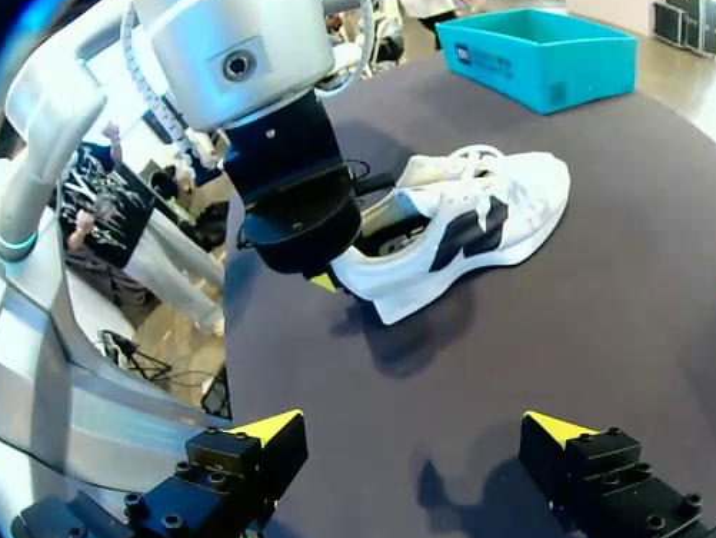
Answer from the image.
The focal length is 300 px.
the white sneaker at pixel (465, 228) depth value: 263mm
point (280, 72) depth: 126mm
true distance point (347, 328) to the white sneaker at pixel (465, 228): 173mm
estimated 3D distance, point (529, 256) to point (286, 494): 384mm
